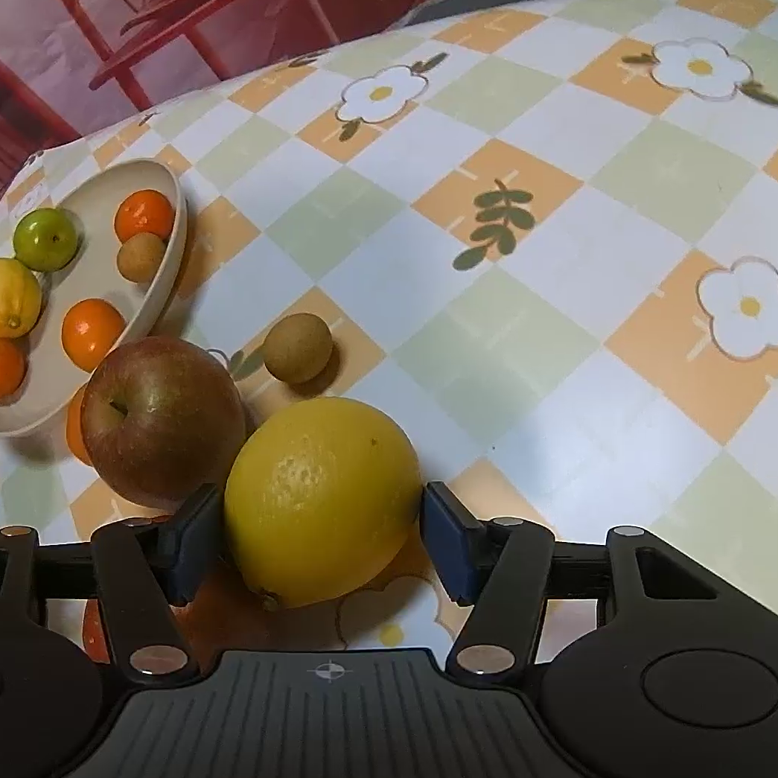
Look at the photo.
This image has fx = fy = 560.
Which side of the lemon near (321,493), left or right from the camera's view, can a gripper come in from sideways with no risk of bumping the green apple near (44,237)?
right

To put the green apple dead centre, is aiming the camera a bit more to the left the correct fix?
yes

